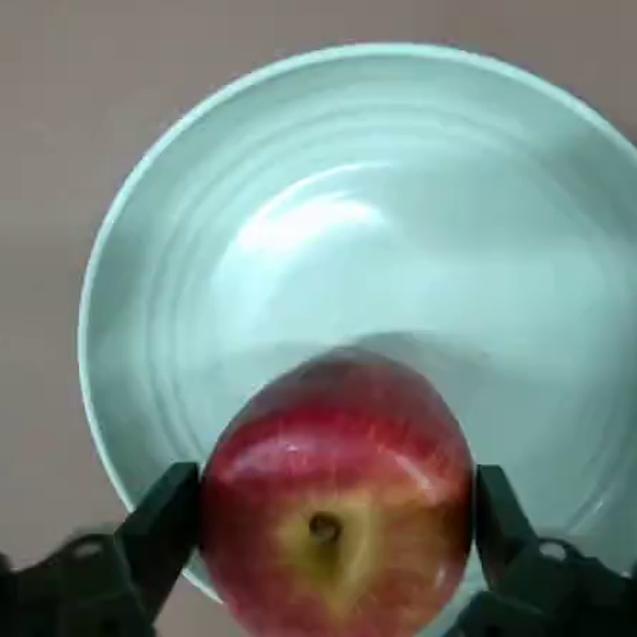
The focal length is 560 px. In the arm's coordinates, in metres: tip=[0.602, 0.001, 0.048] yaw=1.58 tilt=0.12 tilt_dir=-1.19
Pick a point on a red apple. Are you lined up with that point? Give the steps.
Red apple: at (335, 515)
Going straight down, the gripper lands at: (339, 480)
Error right in the image ≈ 0.005 m
Error up in the image ≈ 0.008 m, ignoring height (the point only appears below the landing spot because of the viewpoint)
Image right, in the arm's axes = (cos(yaw), sin(yaw)) = (cos(1.58), sin(1.58)) = (-0.009, 1.000)
Image up, in the arm's axes = (-sin(yaw), cos(yaw)) = (-1.000, -0.009)
Move = error right · image right + error up · image up = 0.005 · (-0.009, 1.000) + 0.008 · (-1.000, -0.009) = (-0.008, 0.005) m
Goal = tip + move = (0.602, 0.001) + (-0.008, 0.005) = (0.594, 0.006) m
Distance to move = √((-0.008)² + 0.005²) = 0.009 m
Lined up (within 0.02 m)? 0.009 < 0.02, so yes
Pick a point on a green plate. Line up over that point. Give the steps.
Green plate: at (396, 235)
Going straight down, the gripper lands at: (339, 480)
Error right in the image ≈ 0.013 m
Error up in the image ≈ 0.067 m
Image right, in the arm's axes = (cos(yaw), sin(yaw)) = (cos(1.58), sin(1.58)) = (-0.009, 1.000)
Image up, in the arm's axes = (-sin(yaw), cos(yaw)) = (-1.000, -0.009)
Move = error right · image right + error up · image up = 0.013 · (-0.009, 1.000) + 0.067 · (-1.000, -0.009) = (-0.067, 0.012) m
Goal = tip + move = (0.602, 0.001) + (-0.067, 0.012) = (0.535, 0.013) m
Distance to move = √((-0.067)² + 0.012²) = 0.068 m
Lined up to begin with (within 0.02 m)? 0.068 ≥ 0.02, so no
